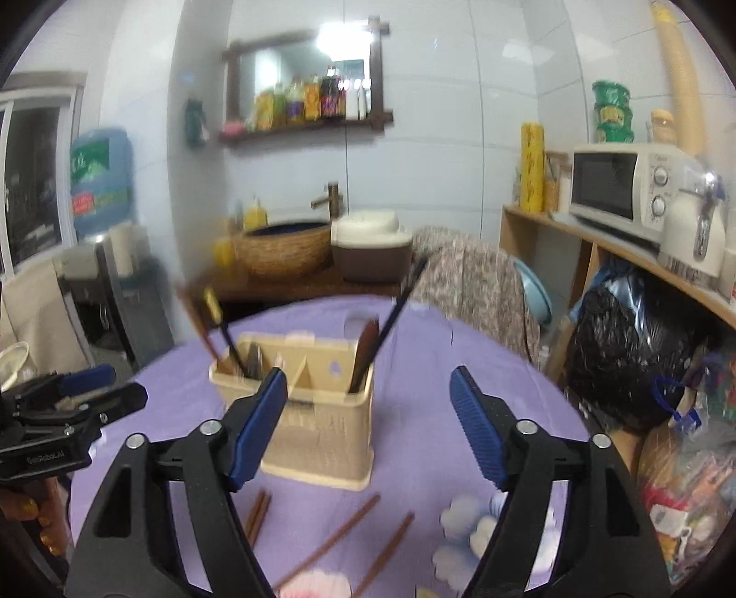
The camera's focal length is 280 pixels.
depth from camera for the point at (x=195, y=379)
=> 16.4 in
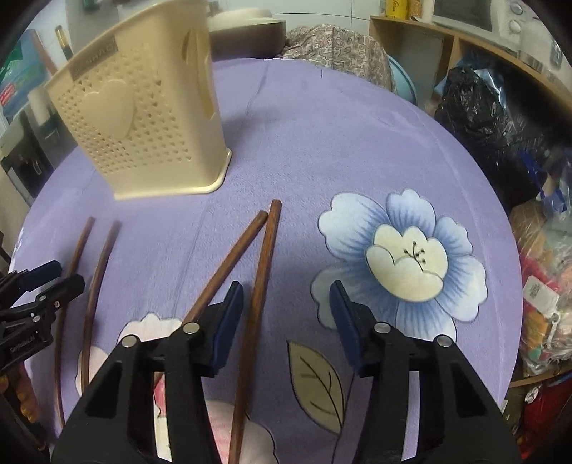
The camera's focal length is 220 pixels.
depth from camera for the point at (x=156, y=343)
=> 2.7 in
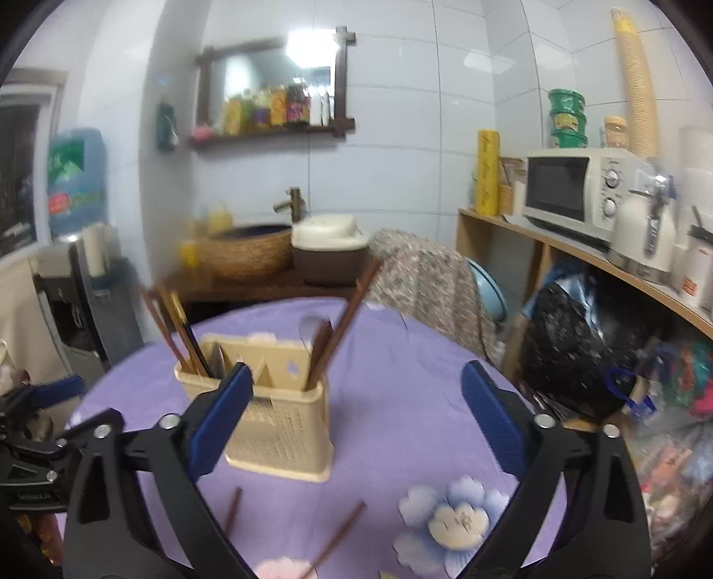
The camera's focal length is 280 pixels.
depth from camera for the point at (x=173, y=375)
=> 15.7 in
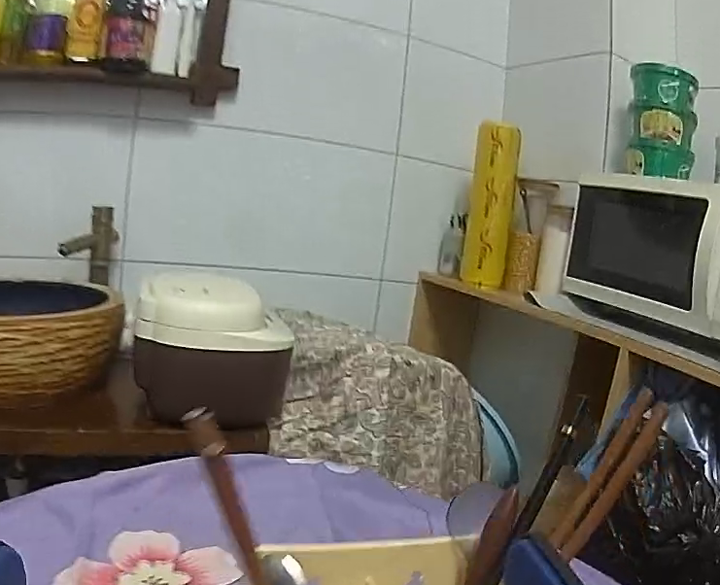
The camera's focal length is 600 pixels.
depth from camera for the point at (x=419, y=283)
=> 57.2 in
